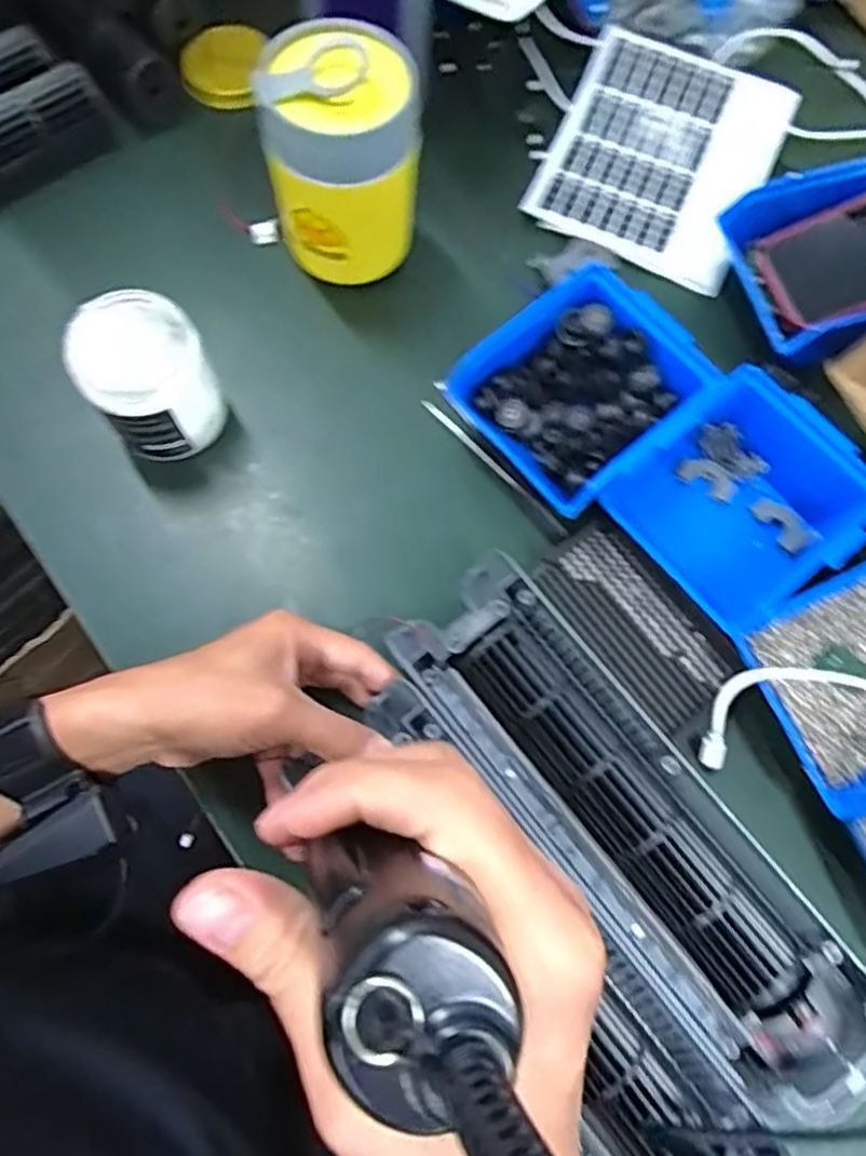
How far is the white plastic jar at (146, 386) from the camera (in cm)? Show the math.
Edge pixels: (102, 294), (192, 456)
Real size ≈ 11.7 cm
Apparent size = √((192 - 102)² + (456 - 294)²) = 185 px
Focal length ≈ 710 px
Depth = focal length × real size / apparent size = 710 × 11.7 / 185 = 44.9 cm
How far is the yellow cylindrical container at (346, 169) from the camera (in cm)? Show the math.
Edge pixels: (336, 18), (336, 286)
Real size ≈ 17.8 cm
Apparent size = 286 - 18 = 268 px
Depth = focal length × real size / apparent size = 710 × 17.8 / 268 = 47.2 cm
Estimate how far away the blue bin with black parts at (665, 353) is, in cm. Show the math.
Edge pixels: (500, 454), (655, 302)
Real size ≈ 14.1 cm
Apparent size = √((655 - 500)² + (454 - 302)²) = 217 px
Depth = focal length × real size / apparent size = 710 × 14.1 / 217 = 46.1 cm
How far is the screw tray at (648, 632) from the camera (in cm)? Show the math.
Edge pixels: (548, 555), (706, 727)
Real size ≈ 14.6 cm
Apparent size = √((706 - 548)² + (727 - 555)²) = 234 px
Depth = focal length × real size / apparent size = 710 × 14.6 / 234 = 44.3 cm
